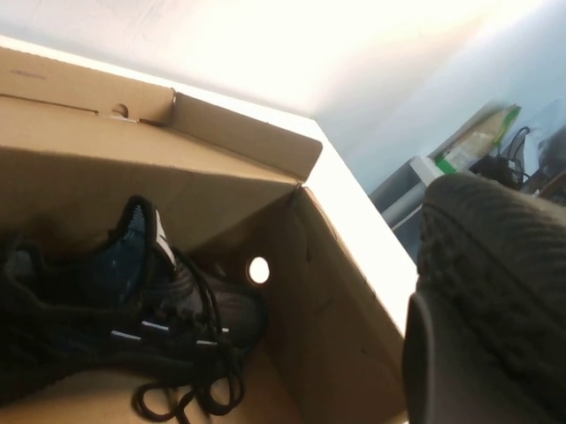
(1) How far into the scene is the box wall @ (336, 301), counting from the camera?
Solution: The z-distance from the camera to the box wall @ (336, 301) is 17.8 inches.
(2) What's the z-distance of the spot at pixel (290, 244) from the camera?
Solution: The camera's distance to the spot at pixel (290, 244) comes out to 19.1 inches.
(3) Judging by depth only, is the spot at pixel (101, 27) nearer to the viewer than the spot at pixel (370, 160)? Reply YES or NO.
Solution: YES.
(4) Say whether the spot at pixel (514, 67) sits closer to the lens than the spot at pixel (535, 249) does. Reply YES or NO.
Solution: NO.
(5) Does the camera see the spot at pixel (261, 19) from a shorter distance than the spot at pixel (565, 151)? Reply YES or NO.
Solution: YES.
